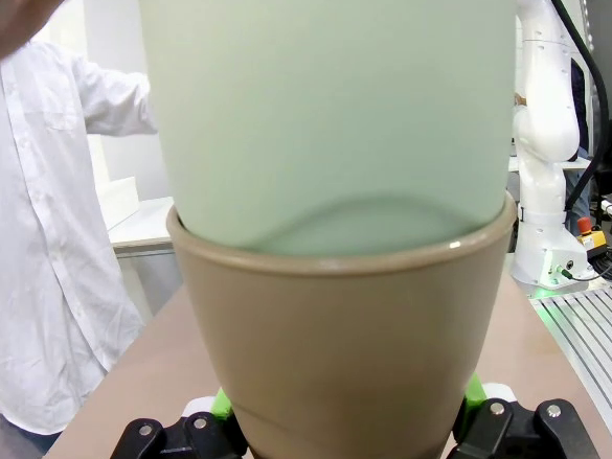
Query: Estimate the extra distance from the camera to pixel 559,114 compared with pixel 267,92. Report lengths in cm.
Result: 54.2 cm
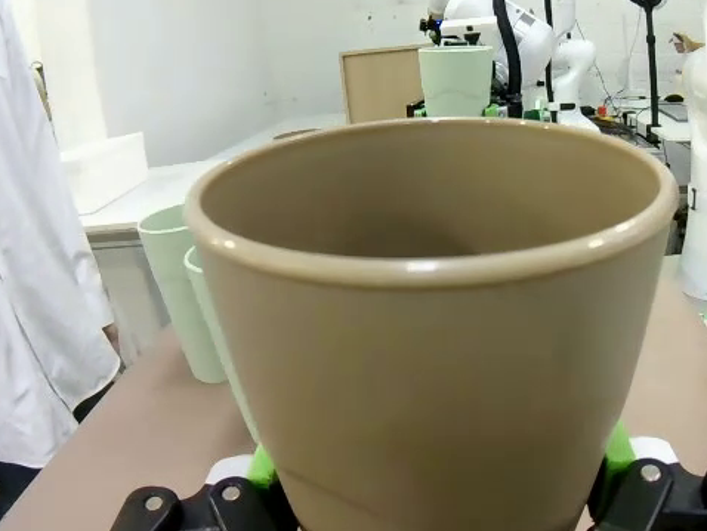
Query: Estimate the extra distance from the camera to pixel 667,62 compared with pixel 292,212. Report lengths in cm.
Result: 269.0 cm
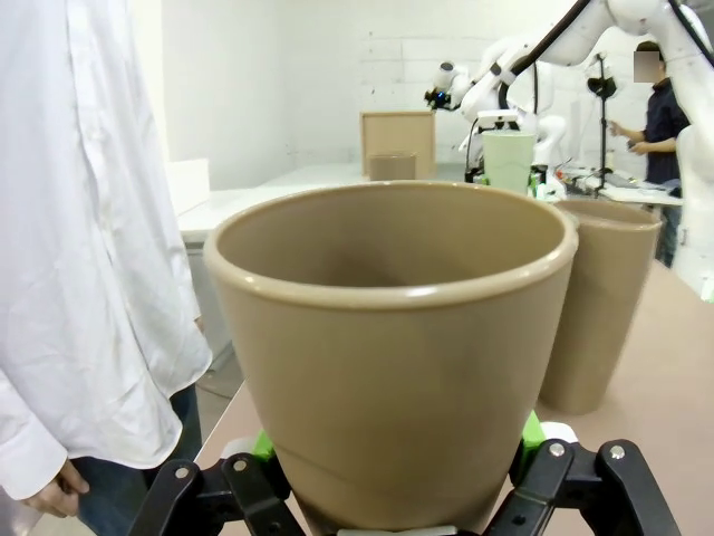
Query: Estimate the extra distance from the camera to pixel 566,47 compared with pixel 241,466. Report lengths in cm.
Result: 57.6 cm
